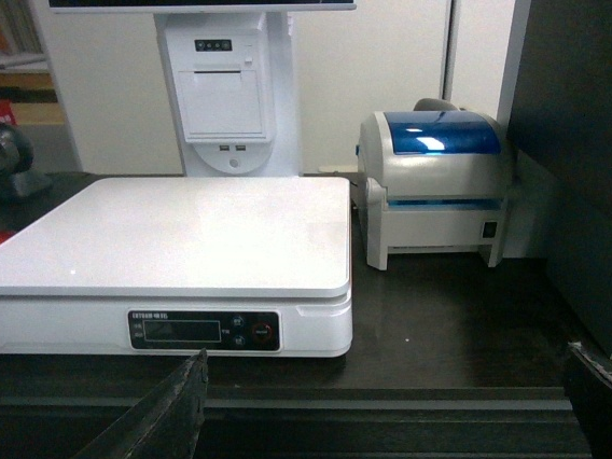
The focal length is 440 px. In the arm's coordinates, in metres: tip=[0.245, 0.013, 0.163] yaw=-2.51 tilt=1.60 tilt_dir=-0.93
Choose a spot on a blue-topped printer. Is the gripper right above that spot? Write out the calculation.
Blue-topped printer: pixel (435, 169)
Going straight down, the gripper lands: below the picture
Error right in the picture ≈ 0.086 m
Error up in the picture ≈ 0.408 m
Picture right, in the arm's axes = (cos(yaw), sin(yaw)) = (cos(-2.51), sin(-2.51)) = (-0.807, -0.590)
Picture up, in the arm's axes = (-sin(yaw), cos(yaw)) = (0.590, -0.807)
Move = error right * picture right + error up * picture up = 0.086 * (-0.807, -0.590) + 0.408 * (0.590, -0.807) = (0.171, -0.380) m
New position = tip + move = (0.245, 0.013) + (0.171, -0.380) = (0.416, -0.367) m
Length of the move = sqrt(0.171^2 + (-0.380)^2) = 0.417 m
Lined up (within 0.02 m)? 0.417 >= 0.02, so no
